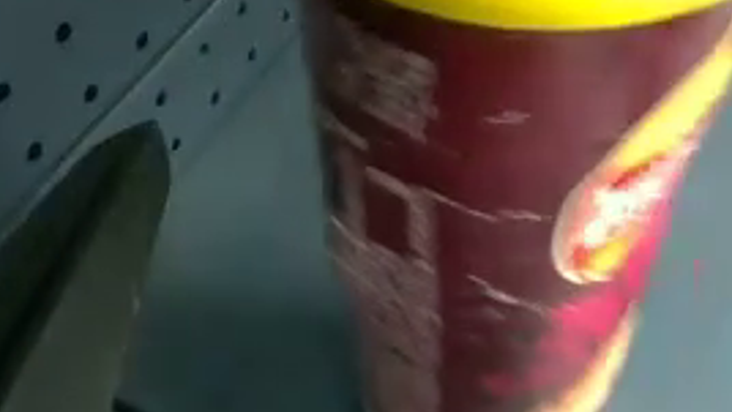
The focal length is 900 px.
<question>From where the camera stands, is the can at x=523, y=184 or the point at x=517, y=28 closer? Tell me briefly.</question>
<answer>That would be the point at x=517, y=28.</answer>
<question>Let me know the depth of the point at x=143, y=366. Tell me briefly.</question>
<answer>11.5 inches from the camera.</answer>
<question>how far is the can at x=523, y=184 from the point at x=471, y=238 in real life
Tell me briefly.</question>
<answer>They're about 0.6 inches apart.</answer>
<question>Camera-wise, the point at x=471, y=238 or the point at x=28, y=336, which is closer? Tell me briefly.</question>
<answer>The point at x=28, y=336.</answer>
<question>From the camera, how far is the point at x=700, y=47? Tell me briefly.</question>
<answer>It's roughly 4.1 inches from the lens.</answer>
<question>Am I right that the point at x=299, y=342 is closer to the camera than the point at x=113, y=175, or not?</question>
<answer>no</answer>
